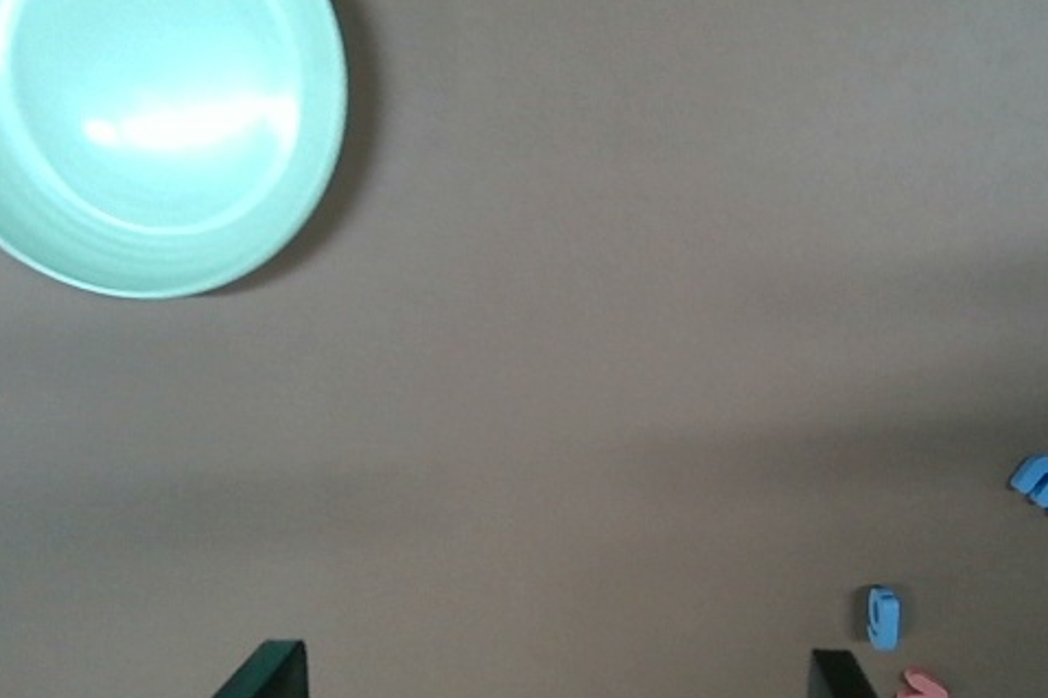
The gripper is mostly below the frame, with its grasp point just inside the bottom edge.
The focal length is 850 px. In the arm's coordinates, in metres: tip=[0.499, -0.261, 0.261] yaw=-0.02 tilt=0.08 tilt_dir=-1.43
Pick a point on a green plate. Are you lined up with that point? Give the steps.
Green plate: pixel (127, 79)
Spot straight below the gripper: (586, 400)
Error right in the image: about -0.212 m
Error up in the image: about 0.160 m
Image right, in the arm's axes = (cos(yaw), sin(yaw)) = (cos(-0.02), sin(-0.02)) = (1.000, -0.020)
Image up, in the arm's axes = (-sin(yaw), cos(yaw)) = (0.020, 1.000)
Move = error right * image right + error up * image up = -0.212 * (1.000, -0.020) + 0.160 * (0.020, 1.000) = (-0.209, 0.164) m
Goal = tip + move = (0.499, -0.261) + (-0.209, 0.164) = (0.290, -0.097) m
Distance to move = sqrt((-0.209)^2 + 0.164^2) = 0.266 m
Lined up (within 0.02 m)? 0.266 >= 0.02, so no
